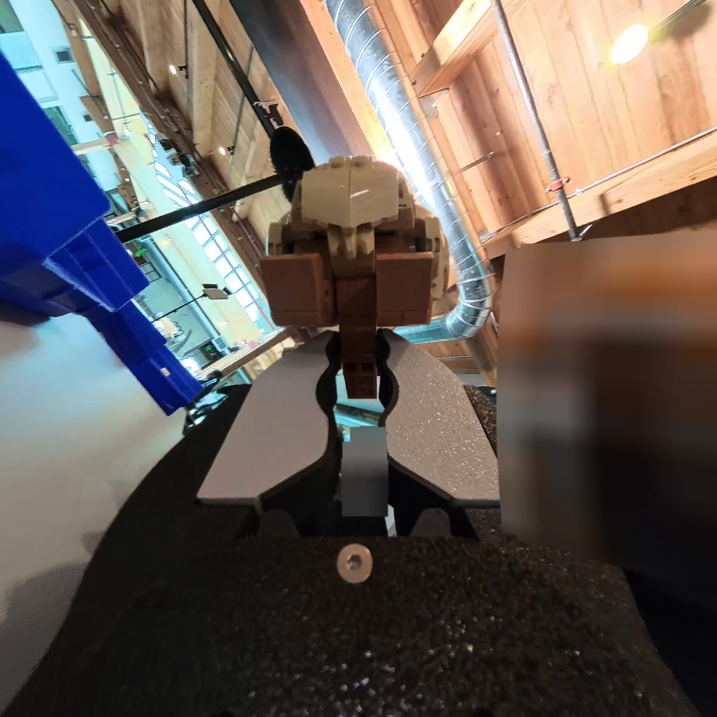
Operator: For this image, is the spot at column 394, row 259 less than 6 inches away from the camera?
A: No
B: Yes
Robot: B
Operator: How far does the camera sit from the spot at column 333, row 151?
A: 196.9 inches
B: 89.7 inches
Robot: B
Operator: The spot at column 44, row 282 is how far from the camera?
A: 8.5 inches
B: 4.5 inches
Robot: A
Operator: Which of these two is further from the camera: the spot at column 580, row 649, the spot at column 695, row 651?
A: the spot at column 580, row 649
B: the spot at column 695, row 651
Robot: B
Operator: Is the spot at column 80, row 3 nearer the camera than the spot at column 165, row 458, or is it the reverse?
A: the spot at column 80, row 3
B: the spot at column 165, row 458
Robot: B
